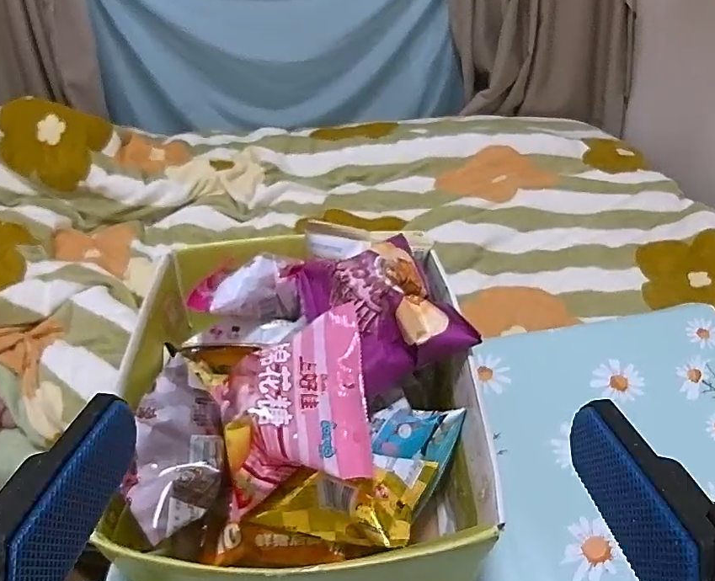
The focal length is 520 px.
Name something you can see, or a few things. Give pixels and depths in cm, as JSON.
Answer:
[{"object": "pink bag", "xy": [308, 402], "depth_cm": 30.7}, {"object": "blue daisy cloth", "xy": [541, 498], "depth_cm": 39.1}, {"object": "yellow-green box", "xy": [274, 575], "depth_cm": 24.5}, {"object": "striped flower blanket", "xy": [443, 209], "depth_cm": 102.6}, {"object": "purple bag", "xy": [384, 310], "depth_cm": 34.9}]

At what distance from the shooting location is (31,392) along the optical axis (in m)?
0.678

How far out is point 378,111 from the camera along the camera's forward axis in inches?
65.55

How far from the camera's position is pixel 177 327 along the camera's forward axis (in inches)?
18.32

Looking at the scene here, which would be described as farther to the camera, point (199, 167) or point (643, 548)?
point (199, 167)

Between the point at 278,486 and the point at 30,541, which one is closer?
the point at 30,541

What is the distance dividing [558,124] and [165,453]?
143.1 cm

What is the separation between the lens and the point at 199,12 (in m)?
1.366

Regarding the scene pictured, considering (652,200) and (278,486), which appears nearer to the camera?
(278,486)

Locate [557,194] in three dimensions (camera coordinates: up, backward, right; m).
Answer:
(0.210, -1.081, 0.448)

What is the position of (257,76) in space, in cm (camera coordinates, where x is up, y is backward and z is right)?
(68.2, -153.4, -32.2)

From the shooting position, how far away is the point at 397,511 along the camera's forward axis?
30.4 cm

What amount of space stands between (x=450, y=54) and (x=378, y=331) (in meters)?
1.470

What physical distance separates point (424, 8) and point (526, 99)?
1.426 feet

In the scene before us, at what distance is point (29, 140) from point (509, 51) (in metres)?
1.278

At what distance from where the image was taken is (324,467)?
28.1 centimetres

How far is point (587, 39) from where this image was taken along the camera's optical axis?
1369 millimetres

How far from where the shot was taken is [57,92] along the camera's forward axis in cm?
125.4
